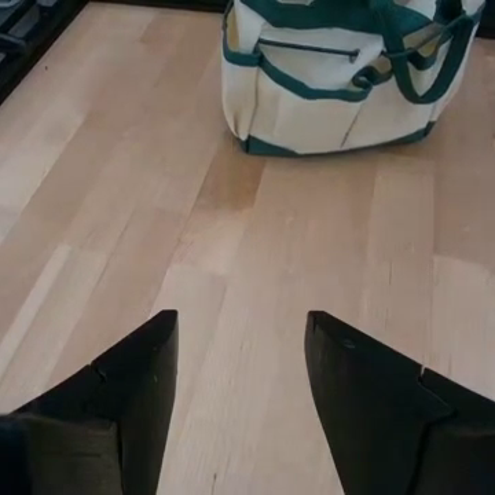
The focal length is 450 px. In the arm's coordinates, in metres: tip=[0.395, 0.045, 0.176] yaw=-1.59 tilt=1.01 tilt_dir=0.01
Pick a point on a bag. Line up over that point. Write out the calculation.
Bag: at (333, 83)
Spot straight below the gripper: (231, 480)
Error right in the image ≈ 0.081 m
Error up in the image ≈ 0.237 m
Image right, in the arm's axes = (cos(yaw), sin(yaw)) = (cos(-1.59), sin(-1.59)) = (-0.019, -1.000)
Image up, in the arm's axes = (-sin(yaw), cos(yaw)) = (1.000, -0.019)
Move = error right × image right + error up × image up = 0.081 × (-0.019, -1.000) + 0.237 × (1.000, -0.019) = (0.235, -0.086) m
Target = tip + move = (0.395, 0.045) + (0.235, -0.086) = (0.630, -0.041) m
Length of the move = √(0.235² + (-0.086)²) = 0.250 m
Lined up already (within 0.02 m)? 0.250 ≥ 0.02, so no
